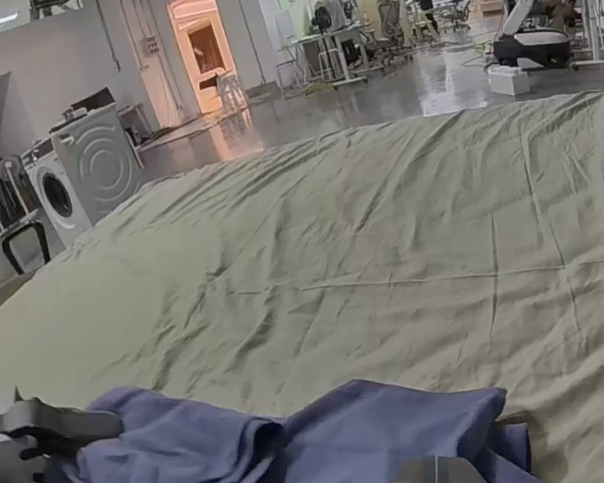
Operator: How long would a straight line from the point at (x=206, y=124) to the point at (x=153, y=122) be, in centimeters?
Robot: It's about 159.3 cm.
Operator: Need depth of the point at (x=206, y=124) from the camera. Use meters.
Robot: I'd estimate 6.769 m.
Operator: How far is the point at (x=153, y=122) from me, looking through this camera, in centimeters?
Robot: Approximately 772.4 cm.
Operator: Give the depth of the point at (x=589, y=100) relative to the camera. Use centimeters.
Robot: I'd say 85.5 cm.
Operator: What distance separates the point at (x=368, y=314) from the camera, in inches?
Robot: 18.6 in or so.
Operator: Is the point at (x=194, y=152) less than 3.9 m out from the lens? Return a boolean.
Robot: False
